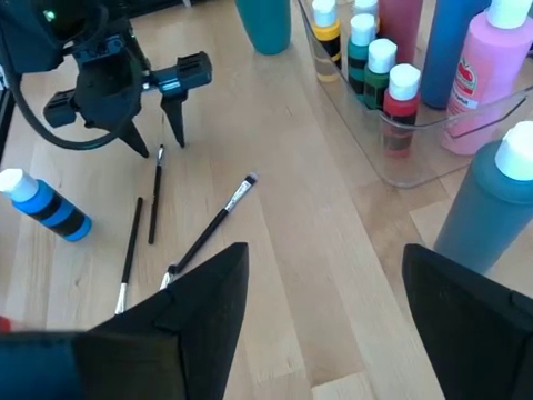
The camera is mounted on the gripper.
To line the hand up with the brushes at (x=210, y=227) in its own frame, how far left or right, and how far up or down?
left by 4.0 in; down by 4.2 in
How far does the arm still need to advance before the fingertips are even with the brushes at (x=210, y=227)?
9.8 in
